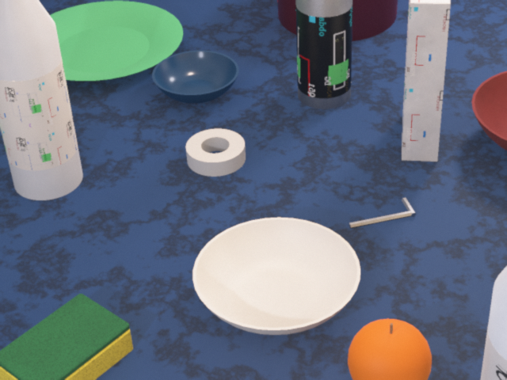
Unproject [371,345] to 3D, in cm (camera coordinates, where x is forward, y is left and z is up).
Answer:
(81.3, -9.6, -12.6)

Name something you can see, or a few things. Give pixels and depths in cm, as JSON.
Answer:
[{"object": "bowl", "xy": [276, 275], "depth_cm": 96.8}]

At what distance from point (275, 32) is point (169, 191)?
371 mm

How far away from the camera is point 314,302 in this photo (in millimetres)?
937

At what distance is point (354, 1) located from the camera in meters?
1.298

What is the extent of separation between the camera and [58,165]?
3.499 feet

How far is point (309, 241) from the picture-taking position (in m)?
0.980

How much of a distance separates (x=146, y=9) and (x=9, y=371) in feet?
2.244

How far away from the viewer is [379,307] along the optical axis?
0.933 meters

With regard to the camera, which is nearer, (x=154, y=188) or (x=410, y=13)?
(x=410, y=13)

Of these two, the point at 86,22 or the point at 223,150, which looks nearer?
the point at 223,150

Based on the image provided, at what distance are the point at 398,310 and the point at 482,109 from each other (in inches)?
12.57

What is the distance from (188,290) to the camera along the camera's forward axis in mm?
963

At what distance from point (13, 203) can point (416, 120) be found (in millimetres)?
444

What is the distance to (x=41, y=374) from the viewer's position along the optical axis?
2.755ft

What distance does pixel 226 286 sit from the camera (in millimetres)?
953

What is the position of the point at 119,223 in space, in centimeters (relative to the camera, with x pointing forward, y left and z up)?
(104.8, 14.0, -3.5)

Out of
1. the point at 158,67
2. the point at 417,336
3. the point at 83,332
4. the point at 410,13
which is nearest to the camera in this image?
the point at 417,336
